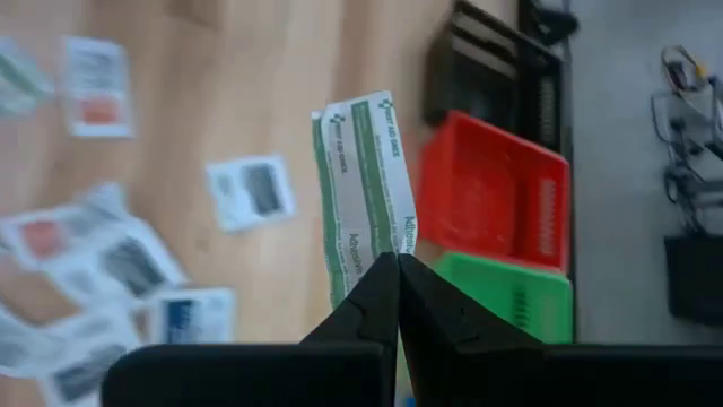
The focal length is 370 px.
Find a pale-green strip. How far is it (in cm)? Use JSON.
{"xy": [369, 192], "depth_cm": 12.8}
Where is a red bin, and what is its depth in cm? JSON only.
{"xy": [495, 206], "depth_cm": 38.3}
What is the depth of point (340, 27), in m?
0.324
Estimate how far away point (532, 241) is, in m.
0.368
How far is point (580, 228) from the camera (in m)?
1.833
